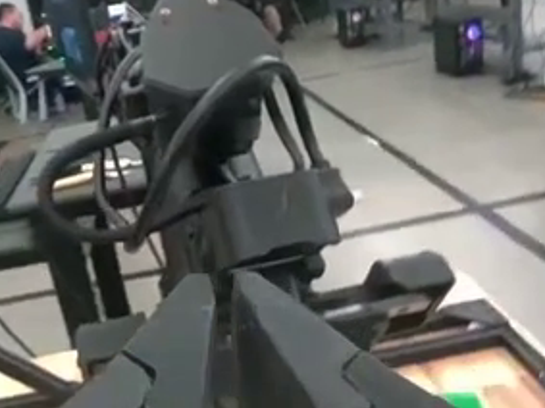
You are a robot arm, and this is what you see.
(1) Which would the camera see as farther away: the spot at 257,110 or the spot at 320,378?
1) the spot at 320,378 2) the spot at 257,110
Solution: 2
(2) How far back from the lens is the spot at 201,83?
1) 569 millimeters 2) 190 millimeters 3) 273 millimeters 4) 394 millimeters
Solution: 3
(3) the spot at 445,237 further than 2000 millimeters from cam
1) No 2) Yes
Solution: 2
(4) The spot at 239,99 to the spot at 257,110, how far, in mm?
Solution: 18 millimeters
